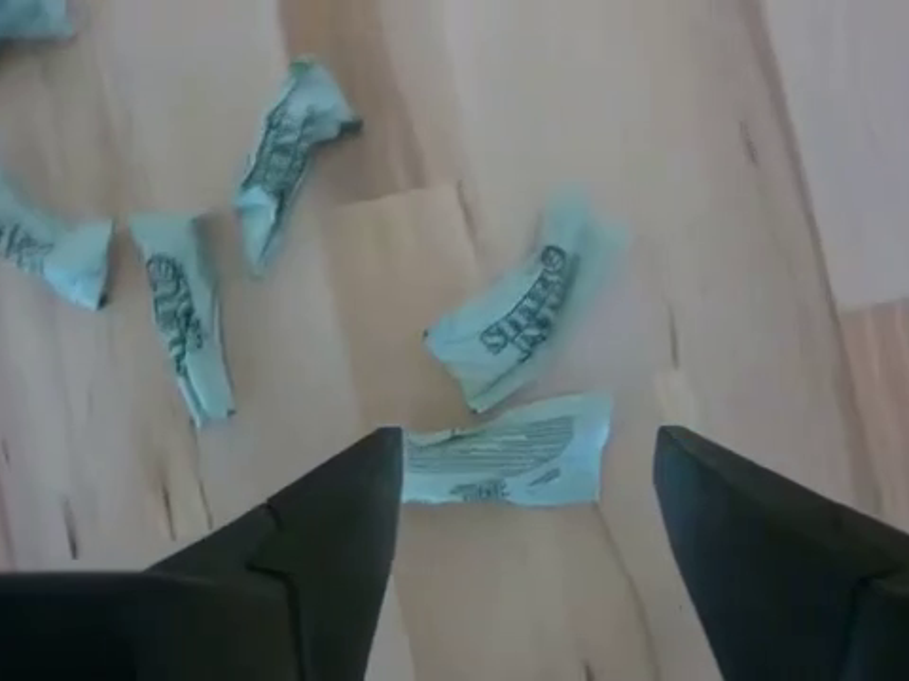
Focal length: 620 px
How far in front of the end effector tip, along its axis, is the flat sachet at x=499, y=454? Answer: About 3.7 centimeters.
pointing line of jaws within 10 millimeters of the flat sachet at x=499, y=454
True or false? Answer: False.
